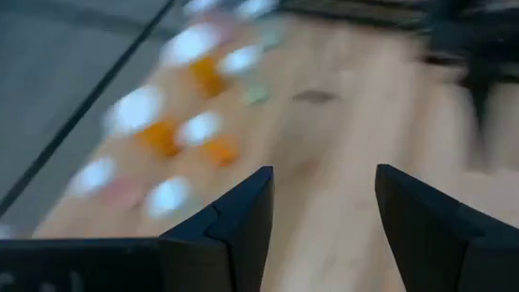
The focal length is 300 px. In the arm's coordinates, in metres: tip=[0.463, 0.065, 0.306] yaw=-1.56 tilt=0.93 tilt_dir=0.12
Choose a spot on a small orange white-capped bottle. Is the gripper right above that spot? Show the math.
Small orange white-capped bottle: at (135, 119)
Where the gripper would land: (341, 280)
Gap right in the image ≈ -0.169 m
Gap up in the image ≈ 0.107 m
Image right, in the arm's axes = (cos(yaw), sin(yaw)) = (cos(-1.56), sin(-1.56)) = (0.011, -1.000)
Image up, in the arm's axes = (-sin(yaw), cos(yaw)) = (1.000, 0.011)
Move = gap right × image right + gap up × image up = -0.169 × (0.011, -1.000) + 0.107 × (1.000, 0.011) = (0.105, 0.170) m
Goal = tip + move = (0.463, 0.065) + (0.105, 0.170) = (0.568, 0.235) m
Length of the move = √(0.105² + 0.170²) = 0.200 m
Lined up (within 0.02 m)? 0.200 ≥ 0.02, so no
